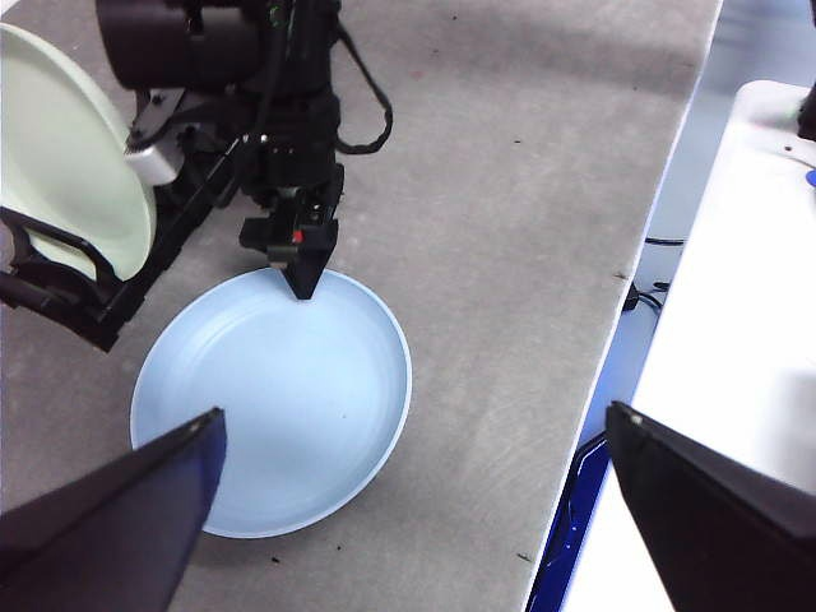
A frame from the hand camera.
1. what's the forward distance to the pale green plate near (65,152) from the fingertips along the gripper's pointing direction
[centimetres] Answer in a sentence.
The pale green plate near (65,152) lies ahead of the gripper tips, along the gripper axis, by 33.4 centimetres.
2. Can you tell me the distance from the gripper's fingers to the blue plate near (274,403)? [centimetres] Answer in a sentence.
Right now, the blue plate near (274,403) is 31.4 centimetres from the gripper tips.
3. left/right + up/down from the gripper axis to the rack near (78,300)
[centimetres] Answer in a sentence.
Aligning the claw with the rack near (78,300) in the tool frame takes 27.1 centimetres to the left and 8.6 centimetres down.
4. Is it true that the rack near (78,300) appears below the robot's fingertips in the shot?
No.
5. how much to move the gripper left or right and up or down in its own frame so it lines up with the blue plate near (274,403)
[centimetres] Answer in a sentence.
Aligning the claw with the blue plate near (274,403) in the tool frame takes 10.5 centimetres to the left and 14.3 centimetres down.
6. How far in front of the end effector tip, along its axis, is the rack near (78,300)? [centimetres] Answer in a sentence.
The forward distance from the fingertips along the approach axis to the rack is 32.2 centimetres.
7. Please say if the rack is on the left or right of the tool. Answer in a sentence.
For alignment with the rack, the direction of travel is left.
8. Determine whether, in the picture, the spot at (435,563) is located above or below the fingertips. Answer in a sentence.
In the picture, the spot at (435,563) is below the fingertips.
